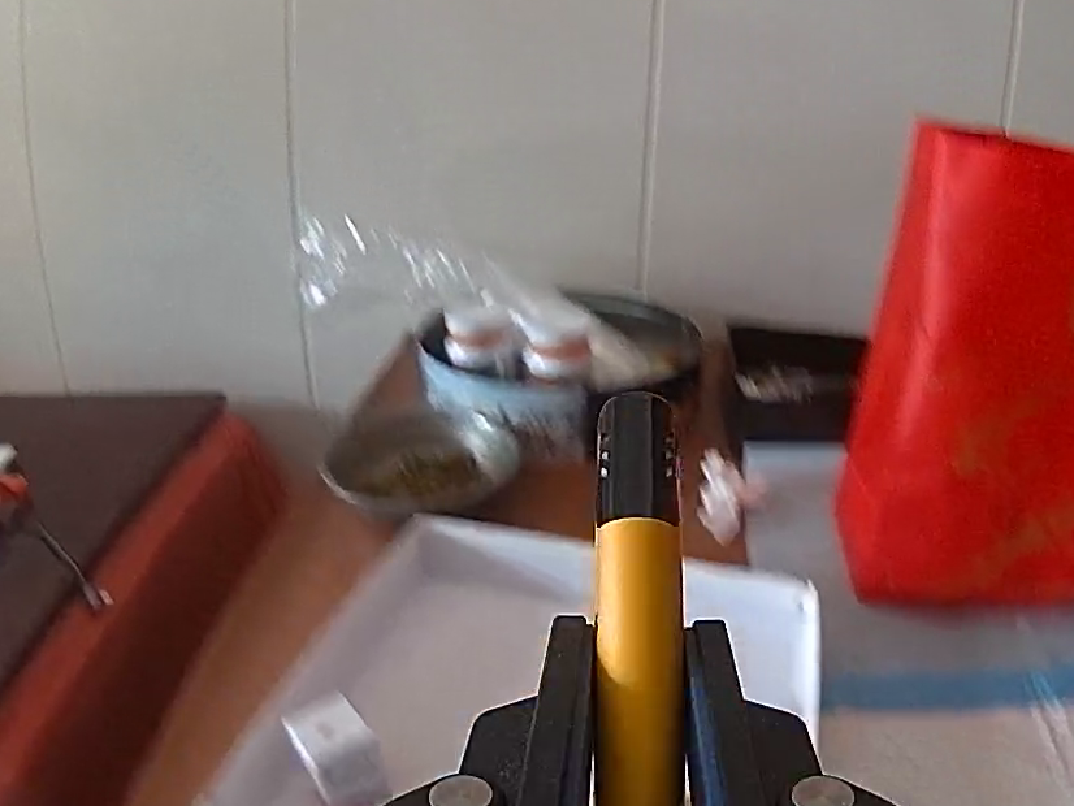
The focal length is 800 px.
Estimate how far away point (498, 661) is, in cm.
44.5
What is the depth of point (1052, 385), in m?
0.410
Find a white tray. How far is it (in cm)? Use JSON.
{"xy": [462, 594], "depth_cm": 49.2}
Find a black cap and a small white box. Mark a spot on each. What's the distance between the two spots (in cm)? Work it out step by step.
Black cap: pixel (636, 460), depth ≈ 13.0 cm
Small white box: pixel (337, 749), depth ≈ 31.8 cm
Difference in the image plane ≈ 18.2 cm
Depth difference = 31.8 − 13.0 = 18.8 cm
Total distance = √(difference in the image plane² + depth difference²) = √(18.2² + 18.8²) = 26.2 cm
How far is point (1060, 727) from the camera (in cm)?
40.5
